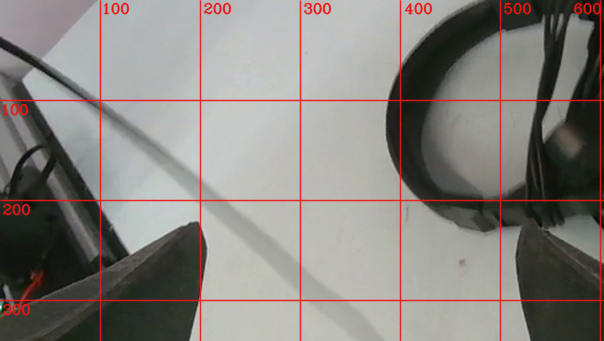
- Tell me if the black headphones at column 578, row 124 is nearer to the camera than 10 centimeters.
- Nope.
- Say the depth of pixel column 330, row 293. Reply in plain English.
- Seen from the camera, pixel column 330, row 293 lies at a depth of 36.2 centimeters.
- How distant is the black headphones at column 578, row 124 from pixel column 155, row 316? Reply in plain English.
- Pixel column 155, row 316 and the black headphones at column 578, row 124 are 21.7 centimeters apart.
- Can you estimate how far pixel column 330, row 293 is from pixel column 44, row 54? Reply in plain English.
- Measured in 3D, the distance from pixel column 44, row 54 to pixel column 330, row 293 is 56.6 centimeters.
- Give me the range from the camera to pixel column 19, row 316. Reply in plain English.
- The camera is separated from pixel column 19, row 316 by 9.3 centimeters.
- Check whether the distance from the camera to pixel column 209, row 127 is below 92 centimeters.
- Yep.
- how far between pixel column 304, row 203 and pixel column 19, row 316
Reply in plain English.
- The vector from pixel column 304, row 203 to pixel column 19, row 316 has a length of 31.4 centimeters.
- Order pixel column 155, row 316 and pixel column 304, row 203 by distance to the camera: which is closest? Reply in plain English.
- Measured from the camera, the closer of pixel column 155, row 316 and pixel column 304, row 203 is pixel column 155, row 316.
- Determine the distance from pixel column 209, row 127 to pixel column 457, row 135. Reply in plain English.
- In the real scene, pixel column 209, row 127 and pixel column 457, row 135 are separated by 21.8 centimeters, point to point.
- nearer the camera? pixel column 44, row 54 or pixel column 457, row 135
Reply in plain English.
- Comparing pixel column 44, row 54 and pixel column 457, row 135, the smaller distance from the camera belongs to pixel column 457, row 135.
